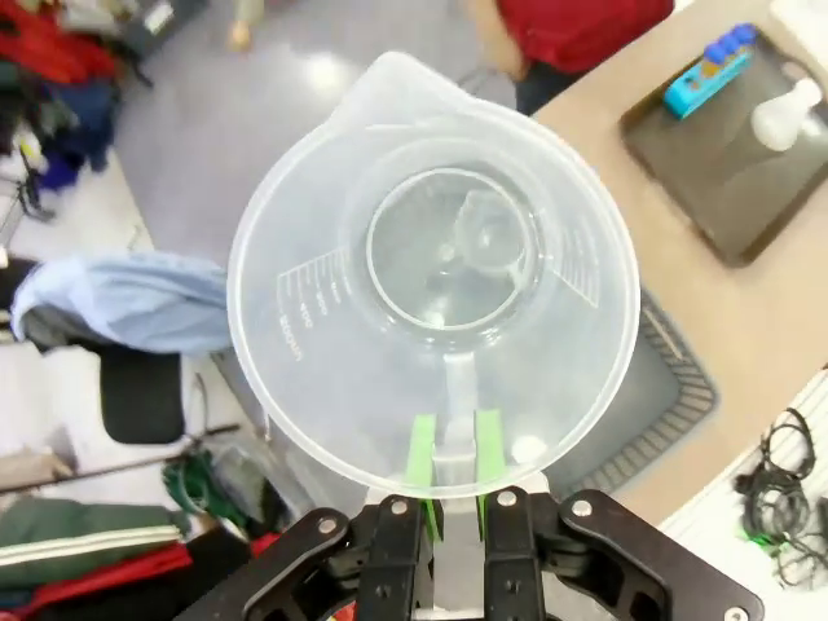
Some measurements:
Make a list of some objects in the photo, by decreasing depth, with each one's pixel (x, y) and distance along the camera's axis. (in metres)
- light blue shirt: [148, 302]; 1.217 m
- green jacket: [42, 540]; 0.686 m
- black cable: [776, 514]; 0.626 m
- grey plastic basket: [665, 392]; 0.593 m
- dark grey tray: [738, 193]; 0.578 m

